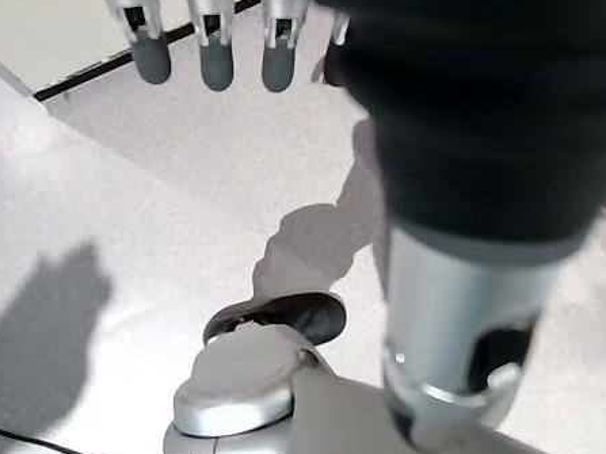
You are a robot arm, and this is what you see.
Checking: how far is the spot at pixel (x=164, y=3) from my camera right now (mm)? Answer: 577 millimetres
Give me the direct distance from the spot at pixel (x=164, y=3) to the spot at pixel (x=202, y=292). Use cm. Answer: 41.5 centimetres
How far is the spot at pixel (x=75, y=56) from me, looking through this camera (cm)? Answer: 56.8 centimetres
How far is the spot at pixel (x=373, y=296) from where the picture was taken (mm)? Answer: 593 millimetres
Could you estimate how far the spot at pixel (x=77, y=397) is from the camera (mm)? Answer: 523 millimetres
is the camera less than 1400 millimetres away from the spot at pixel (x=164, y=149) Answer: yes
